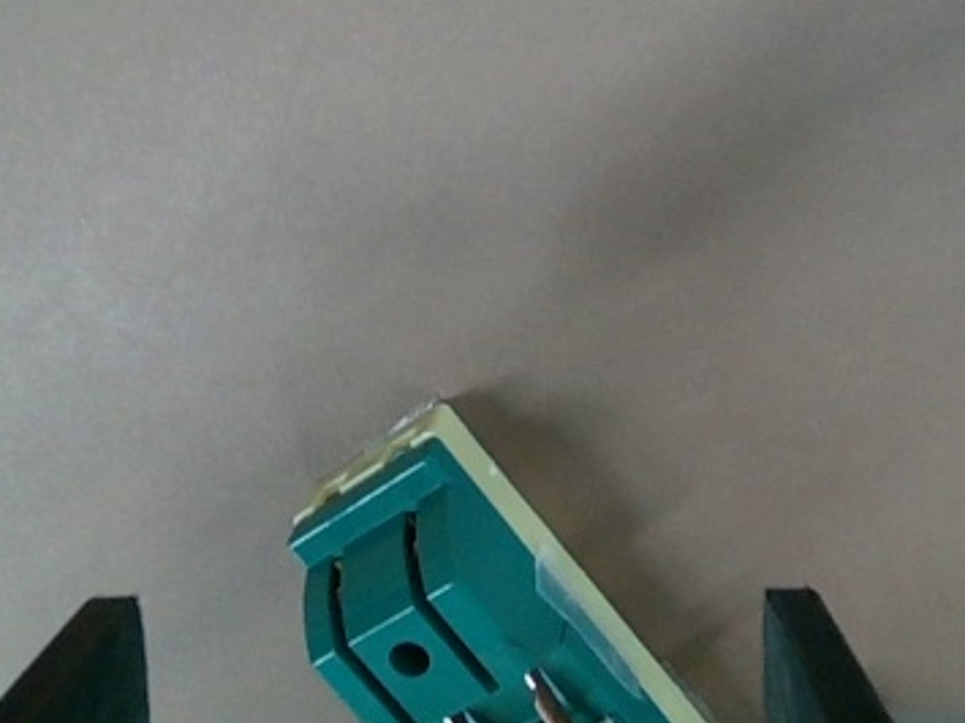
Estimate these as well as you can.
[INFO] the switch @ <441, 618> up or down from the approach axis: down
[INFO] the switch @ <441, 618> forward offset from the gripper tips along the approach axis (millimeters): 52
